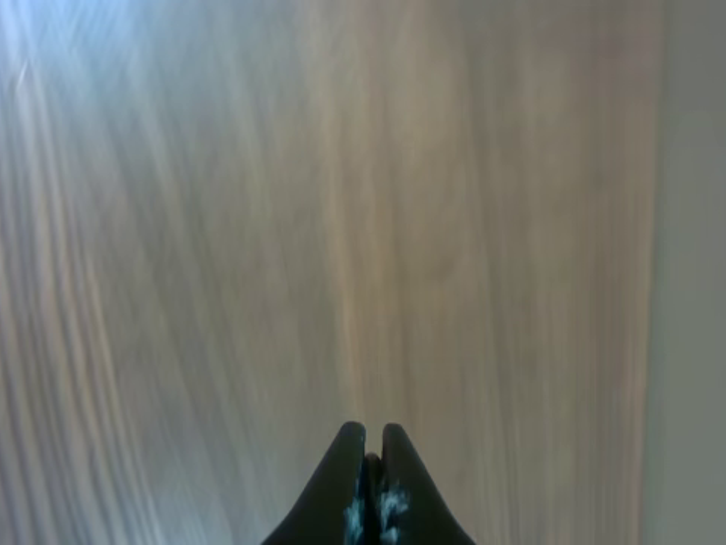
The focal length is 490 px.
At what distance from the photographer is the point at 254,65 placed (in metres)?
0.251

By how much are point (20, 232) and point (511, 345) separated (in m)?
0.333

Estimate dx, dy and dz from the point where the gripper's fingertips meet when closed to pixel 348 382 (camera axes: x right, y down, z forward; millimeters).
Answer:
(-11, 36, 217)

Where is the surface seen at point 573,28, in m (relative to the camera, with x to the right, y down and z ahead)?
(0.167, -0.194, 0.382)

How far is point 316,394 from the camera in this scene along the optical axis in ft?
0.986

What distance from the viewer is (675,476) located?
1.796ft

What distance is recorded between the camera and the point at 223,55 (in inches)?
9.54

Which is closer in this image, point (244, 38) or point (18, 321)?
point (18, 321)

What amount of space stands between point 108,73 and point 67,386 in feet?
0.465

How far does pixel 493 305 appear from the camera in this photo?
37.7cm

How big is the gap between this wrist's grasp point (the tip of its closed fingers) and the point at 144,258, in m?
0.181

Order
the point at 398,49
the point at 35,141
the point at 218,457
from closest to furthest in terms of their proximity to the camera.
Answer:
the point at 35,141
the point at 218,457
the point at 398,49

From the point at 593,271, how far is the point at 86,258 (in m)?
0.403

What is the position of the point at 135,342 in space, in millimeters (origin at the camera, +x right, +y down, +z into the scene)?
(-110, 34, 240)

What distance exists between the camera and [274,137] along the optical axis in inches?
10.34

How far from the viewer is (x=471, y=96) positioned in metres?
0.333

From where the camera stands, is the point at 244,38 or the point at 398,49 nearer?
the point at 244,38

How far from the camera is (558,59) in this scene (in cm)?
37.7

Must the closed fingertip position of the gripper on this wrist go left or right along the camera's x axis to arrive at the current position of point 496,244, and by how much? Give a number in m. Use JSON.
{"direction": "right", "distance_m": 0.100}

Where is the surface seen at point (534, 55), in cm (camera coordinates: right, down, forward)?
(12.8, -16.2, 36.2)

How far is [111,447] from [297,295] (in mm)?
119

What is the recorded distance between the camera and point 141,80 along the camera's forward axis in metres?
0.225

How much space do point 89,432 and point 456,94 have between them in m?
0.288

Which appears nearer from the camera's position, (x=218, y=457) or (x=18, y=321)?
(x=18, y=321)

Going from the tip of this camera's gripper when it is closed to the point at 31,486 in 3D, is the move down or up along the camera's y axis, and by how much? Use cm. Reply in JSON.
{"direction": "down", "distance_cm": 6.3}

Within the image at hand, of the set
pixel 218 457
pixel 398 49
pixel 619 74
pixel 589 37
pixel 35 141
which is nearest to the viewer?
pixel 35 141

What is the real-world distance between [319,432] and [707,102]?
44.7cm
